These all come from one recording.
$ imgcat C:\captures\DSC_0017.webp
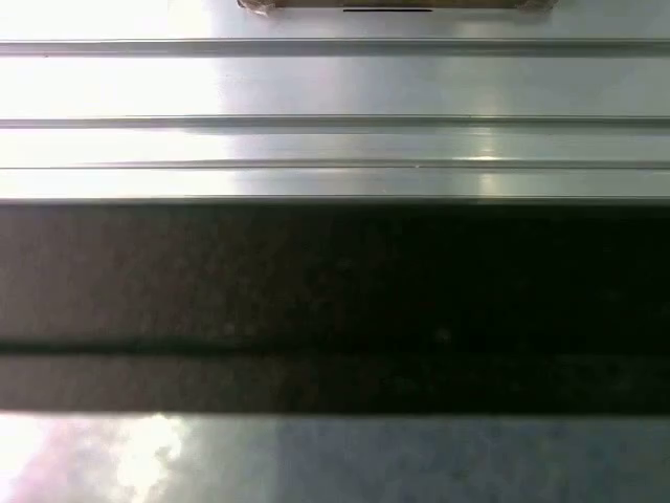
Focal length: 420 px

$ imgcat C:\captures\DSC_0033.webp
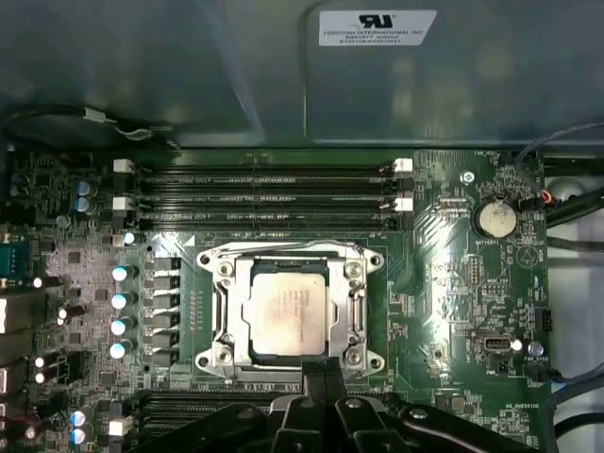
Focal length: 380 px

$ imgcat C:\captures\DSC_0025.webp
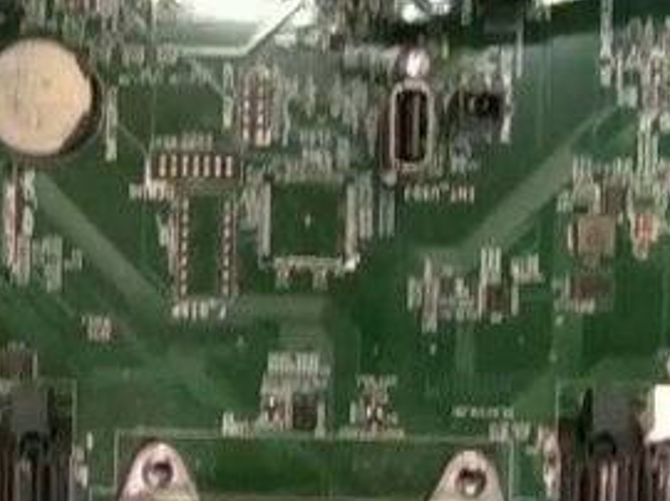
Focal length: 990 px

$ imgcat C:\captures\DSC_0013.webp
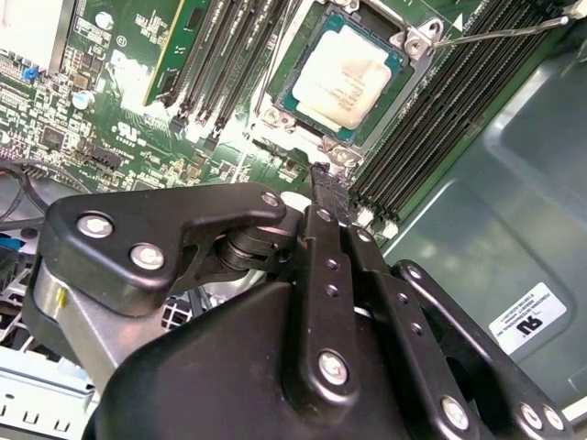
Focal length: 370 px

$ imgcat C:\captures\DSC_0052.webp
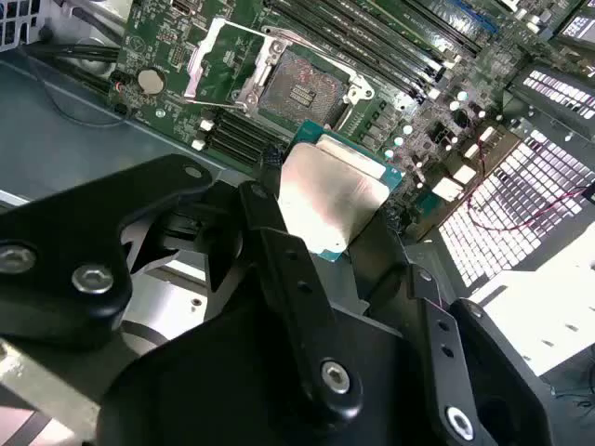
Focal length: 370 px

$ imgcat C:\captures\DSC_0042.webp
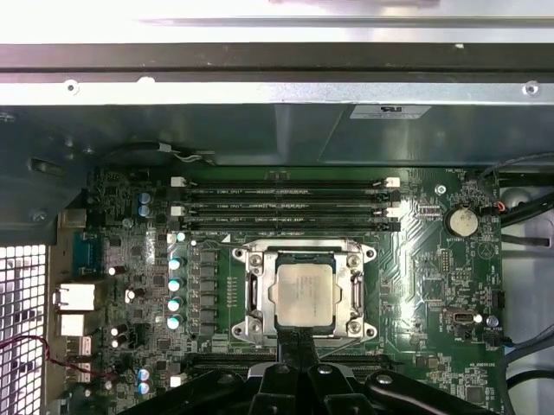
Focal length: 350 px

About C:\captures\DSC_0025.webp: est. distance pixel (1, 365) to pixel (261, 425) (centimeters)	5
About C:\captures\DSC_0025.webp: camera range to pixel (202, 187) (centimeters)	18
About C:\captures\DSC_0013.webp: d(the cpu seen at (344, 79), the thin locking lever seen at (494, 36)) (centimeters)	7
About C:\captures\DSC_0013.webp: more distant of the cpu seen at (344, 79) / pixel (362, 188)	pixel (362, 188)
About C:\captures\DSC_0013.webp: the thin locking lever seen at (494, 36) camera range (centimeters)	15
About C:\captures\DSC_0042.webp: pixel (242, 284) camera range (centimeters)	25
